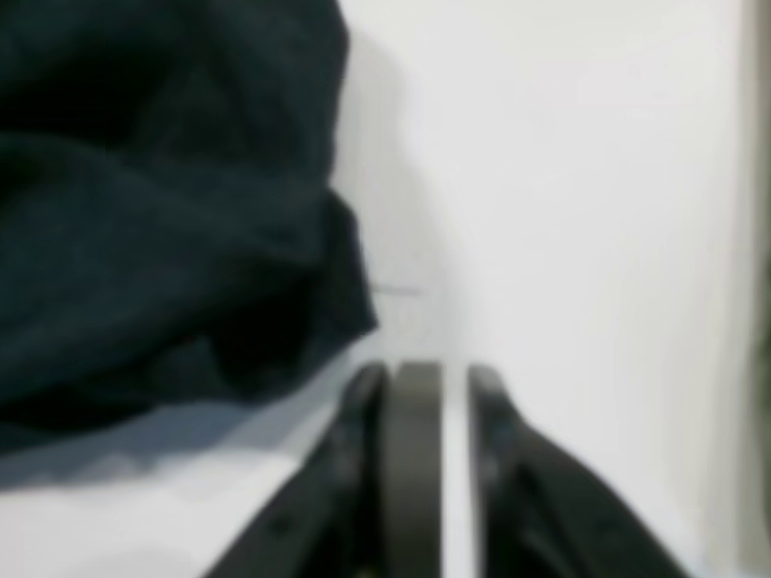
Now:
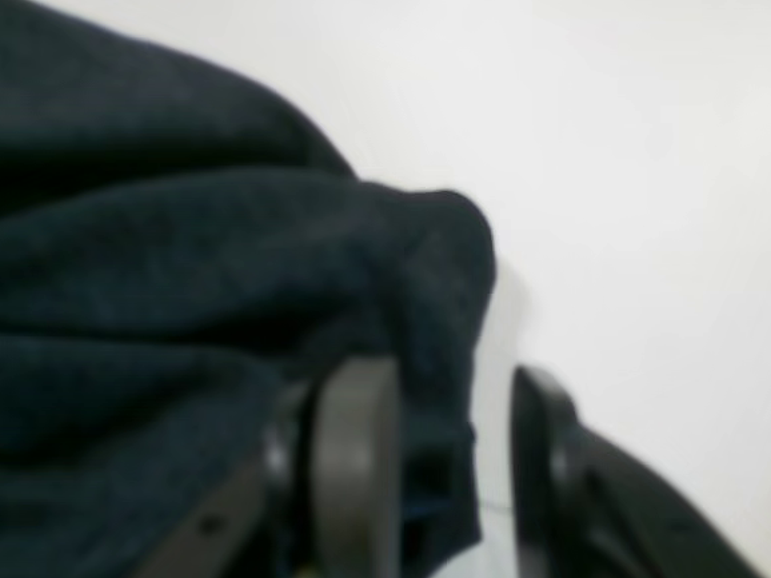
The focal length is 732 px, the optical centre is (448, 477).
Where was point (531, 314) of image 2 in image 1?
[395, 91]
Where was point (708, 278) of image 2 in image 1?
[590, 36]
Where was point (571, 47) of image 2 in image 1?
out of view
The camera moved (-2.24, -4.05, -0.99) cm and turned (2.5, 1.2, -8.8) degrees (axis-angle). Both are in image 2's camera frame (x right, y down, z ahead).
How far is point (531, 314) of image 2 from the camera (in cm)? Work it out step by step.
In image 1: (395, 91)
Lens distortion: small
Without the rotation = (395, 91) rotated by (-2.5, -1.2, 8.8) degrees = (437, 126)
Parallax in y = 126 - 314 = -188 px
Pixels from centre = 126 - 477 = -351 px
Depth = (focal length · move down - pixels from centre · move ahead) / parallax = (732 · (-4.05) - (-351) · (-0.99)) / (-188) = (-2964.6 - 347.49) / (-188) = -3312.09 / (-188) = 17.6 cm
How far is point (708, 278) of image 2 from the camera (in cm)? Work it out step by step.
In image 1: (590, 36)
Lens distortion: small
Without the rotation = (590, 36) rotated by (-2.5, -1.2, 8.8) degrees = (632, 105)
Parallax in y = 105 - 278 = -173 px
Pixels from centre = 105 - 477 = -372 px
Depth = (focal length · move down - pixels from centre · move ahead) / parallax = (732 · (-4.05) - (-372) · (-0.99)) / (-173) = (-2964.6 - 368.28) / (-173) = -3332.88 / (-173) = 19.3 cm
